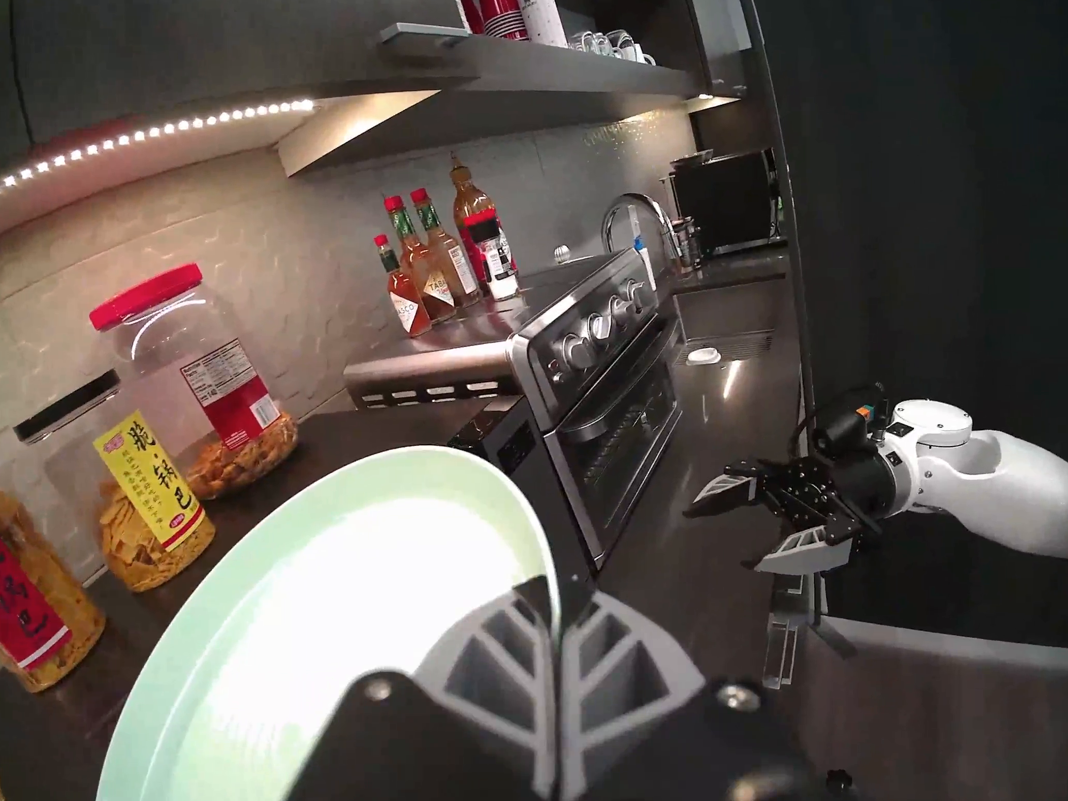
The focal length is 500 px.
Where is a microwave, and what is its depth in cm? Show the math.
Location: (724, 192)
Endpoints: (719, 157), (735, 250)
Size in the image = sqrt((735 - 719)^2 + (250 - 157)^2) = 94 px
True size ≈ 35.4 cm
Depth = focal length * true size / size in the image = 500 * 35.4 / 94 = 188.3 cm
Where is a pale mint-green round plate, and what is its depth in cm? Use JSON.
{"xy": [344, 587], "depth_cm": 17.8}
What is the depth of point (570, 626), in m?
0.098
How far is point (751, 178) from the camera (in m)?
1.777
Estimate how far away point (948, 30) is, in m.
0.547
